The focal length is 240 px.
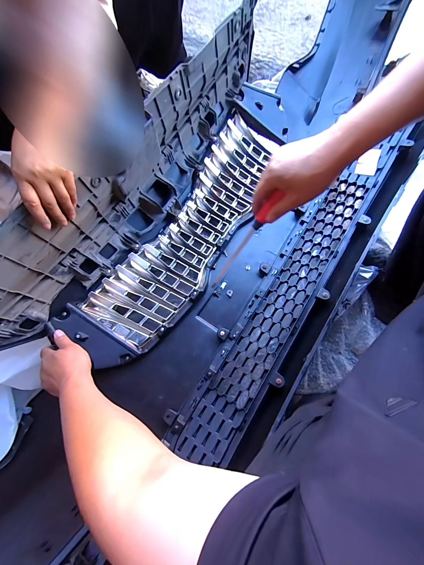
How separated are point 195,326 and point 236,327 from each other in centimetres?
10.2

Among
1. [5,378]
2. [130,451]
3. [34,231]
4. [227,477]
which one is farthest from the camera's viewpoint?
[5,378]

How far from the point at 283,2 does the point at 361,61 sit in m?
0.49

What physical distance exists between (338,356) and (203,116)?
707 mm

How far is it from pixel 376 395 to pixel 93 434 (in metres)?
0.29

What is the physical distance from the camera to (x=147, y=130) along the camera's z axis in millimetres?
462

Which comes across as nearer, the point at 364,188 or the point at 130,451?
the point at 130,451

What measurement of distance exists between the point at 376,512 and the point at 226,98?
0.81 metres

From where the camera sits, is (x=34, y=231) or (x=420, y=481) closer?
(x=420, y=481)

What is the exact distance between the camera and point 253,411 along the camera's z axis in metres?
0.48

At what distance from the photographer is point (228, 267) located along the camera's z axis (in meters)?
0.63

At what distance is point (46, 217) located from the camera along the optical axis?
1.249 feet

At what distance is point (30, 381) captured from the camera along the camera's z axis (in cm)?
53.2

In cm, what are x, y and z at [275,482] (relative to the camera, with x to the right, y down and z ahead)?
(4.5, 14.3, 16.9)

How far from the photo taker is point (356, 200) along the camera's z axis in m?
0.60

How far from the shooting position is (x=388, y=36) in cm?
63.9

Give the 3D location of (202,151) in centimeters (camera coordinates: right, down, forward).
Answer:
(-2.6, -36.1, 65.0)

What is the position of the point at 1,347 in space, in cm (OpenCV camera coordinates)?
(-39.7, 12.2, 44.6)

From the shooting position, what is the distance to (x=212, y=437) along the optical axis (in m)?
0.45

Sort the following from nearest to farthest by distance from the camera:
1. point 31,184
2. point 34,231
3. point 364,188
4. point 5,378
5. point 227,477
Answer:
point 227,477 < point 31,184 < point 34,231 < point 5,378 < point 364,188

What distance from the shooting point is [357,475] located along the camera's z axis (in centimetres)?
12.5

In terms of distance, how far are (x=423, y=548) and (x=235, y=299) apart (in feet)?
1.70

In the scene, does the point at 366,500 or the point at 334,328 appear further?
the point at 334,328
